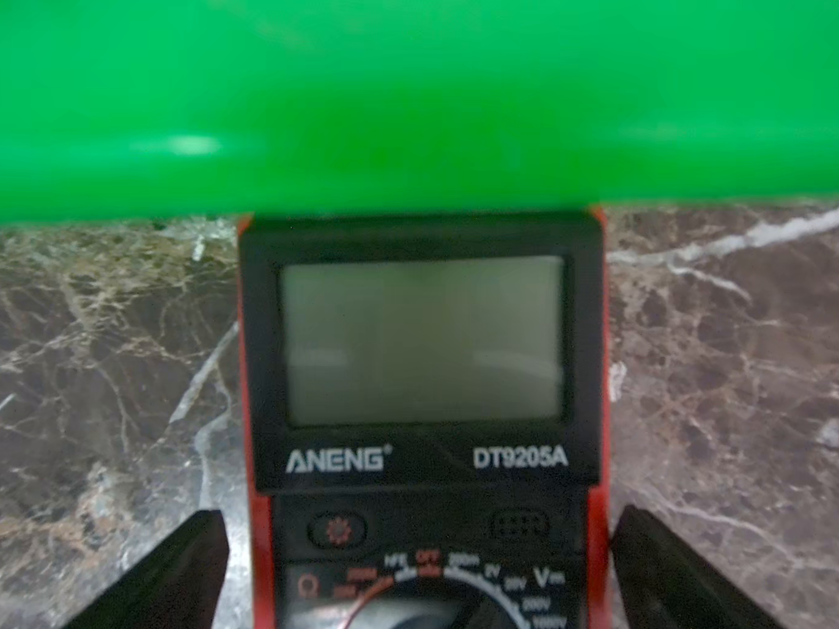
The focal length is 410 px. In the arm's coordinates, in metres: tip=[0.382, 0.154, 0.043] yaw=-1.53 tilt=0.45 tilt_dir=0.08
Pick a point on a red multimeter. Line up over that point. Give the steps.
Red multimeter: at (424, 370)
Spot straight below the gripper: (420, 535)
Error right in the image ≈ 0.000 m
Error up in the image ≈ 0.036 m
Image right, in the arm's axes = (cos(yaw), sin(yaw)) = (cos(-1.53), sin(-1.53)) = (0.041, -0.999)
Image up, in the arm's axes = (-sin(yaw), cos(yaw)) = (0.999, 0.041)
Move = error right · image right + error up · image up = 0.000 · (0.041, -0.999) + 0.036 · (0.999, 0.041) = (0.036, 0.001) m
Goal = tip + move = (0.382, 0.154) + (0.036, 0.001) = (0.418, 0.155) m
Length of the move = √(0.036² + 0.001²) = 0.036 m
Lined up already (within 0.02 m)? 0.036 ≥ 0.02, so no
